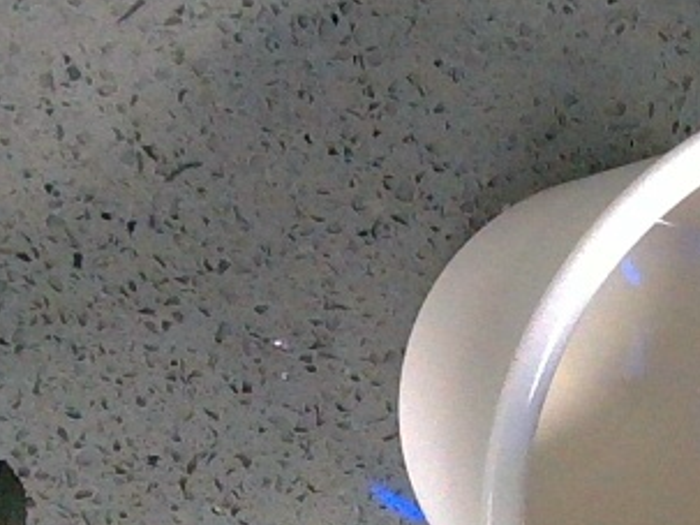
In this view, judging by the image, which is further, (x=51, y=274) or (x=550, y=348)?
(x=51, y=274)

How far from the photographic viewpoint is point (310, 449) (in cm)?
17.3

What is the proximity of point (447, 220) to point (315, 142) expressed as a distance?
0.03 meters

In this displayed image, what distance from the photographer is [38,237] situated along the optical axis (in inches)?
6.59

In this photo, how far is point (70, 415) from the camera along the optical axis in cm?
16.8

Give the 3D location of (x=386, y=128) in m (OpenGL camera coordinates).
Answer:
(0.007, 0.025, -0.175)

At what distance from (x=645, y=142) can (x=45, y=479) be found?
0.430ft

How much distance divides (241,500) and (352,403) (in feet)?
0.09

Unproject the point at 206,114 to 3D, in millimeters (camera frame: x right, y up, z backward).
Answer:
(-27, 27, -171)

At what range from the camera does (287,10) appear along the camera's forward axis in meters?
0.17

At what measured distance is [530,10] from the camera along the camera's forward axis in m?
0.18

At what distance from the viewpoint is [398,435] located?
0.575 ft

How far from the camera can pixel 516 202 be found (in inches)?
7.01

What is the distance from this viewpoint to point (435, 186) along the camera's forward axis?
176mm

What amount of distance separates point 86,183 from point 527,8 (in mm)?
89

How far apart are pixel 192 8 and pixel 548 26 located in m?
0.07

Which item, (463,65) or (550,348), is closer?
(550,348)

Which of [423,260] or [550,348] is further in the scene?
[423,260]

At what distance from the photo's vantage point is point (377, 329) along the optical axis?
0.573 feet

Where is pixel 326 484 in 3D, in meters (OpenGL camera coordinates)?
(-0.004, -0.042, -0.174)

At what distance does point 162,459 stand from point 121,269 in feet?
0.12
